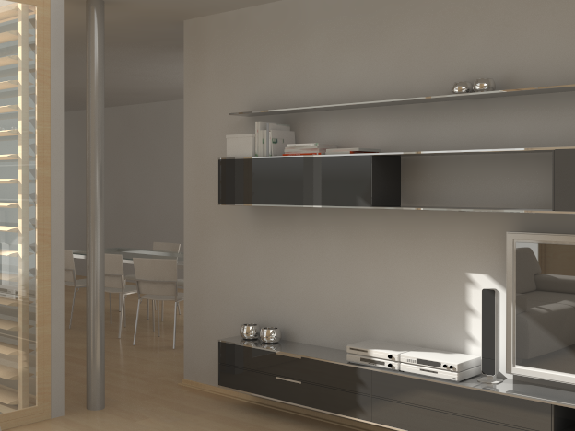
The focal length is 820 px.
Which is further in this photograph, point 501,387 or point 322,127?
point 322,127

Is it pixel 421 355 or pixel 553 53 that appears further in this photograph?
pixel 421 355

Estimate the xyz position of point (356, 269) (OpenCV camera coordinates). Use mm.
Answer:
(414, 327, 5051)

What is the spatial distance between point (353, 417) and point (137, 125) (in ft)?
27.0

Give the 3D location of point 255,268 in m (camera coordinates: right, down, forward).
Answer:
(-0.22, 0.36, 5.57)

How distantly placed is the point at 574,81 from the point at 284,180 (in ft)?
5.64

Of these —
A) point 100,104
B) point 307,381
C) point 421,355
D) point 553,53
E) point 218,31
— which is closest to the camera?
point 553,53

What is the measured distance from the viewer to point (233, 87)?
223 inches

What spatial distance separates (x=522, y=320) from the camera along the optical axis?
14.1 feet

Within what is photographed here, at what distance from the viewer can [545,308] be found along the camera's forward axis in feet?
13.9

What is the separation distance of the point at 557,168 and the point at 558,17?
0.84 metres

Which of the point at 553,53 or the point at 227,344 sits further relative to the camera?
the point at 227,344

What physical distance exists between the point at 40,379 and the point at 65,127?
890 centimetres

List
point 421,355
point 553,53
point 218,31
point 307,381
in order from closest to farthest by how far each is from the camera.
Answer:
point 553,53 → point 421,355 → point 307,381 → point 218,31

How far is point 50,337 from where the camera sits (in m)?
5.08

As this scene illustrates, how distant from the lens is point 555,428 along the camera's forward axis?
158 inches

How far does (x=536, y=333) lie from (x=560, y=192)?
30.5 inches

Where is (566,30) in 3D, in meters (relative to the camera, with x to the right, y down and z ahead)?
(1.39, -0.93, 4.20)

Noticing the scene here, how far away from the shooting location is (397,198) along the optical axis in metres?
4.81

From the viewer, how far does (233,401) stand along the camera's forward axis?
18.4ft

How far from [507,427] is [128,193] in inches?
354

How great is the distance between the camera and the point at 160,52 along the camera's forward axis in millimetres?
7417

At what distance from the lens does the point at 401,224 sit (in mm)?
4842
